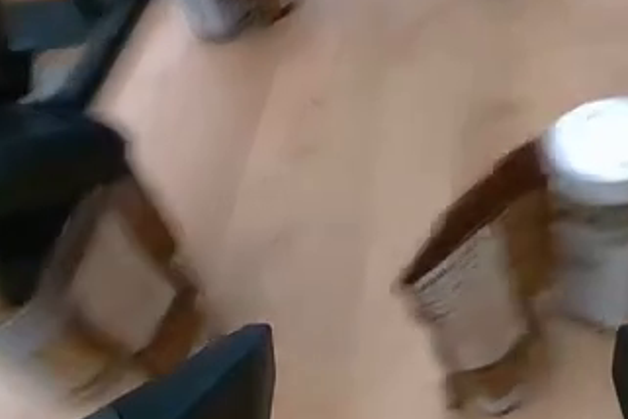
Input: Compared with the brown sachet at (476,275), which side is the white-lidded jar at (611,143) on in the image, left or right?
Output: right
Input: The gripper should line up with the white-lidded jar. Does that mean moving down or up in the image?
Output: up
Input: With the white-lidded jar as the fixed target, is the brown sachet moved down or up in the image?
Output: up
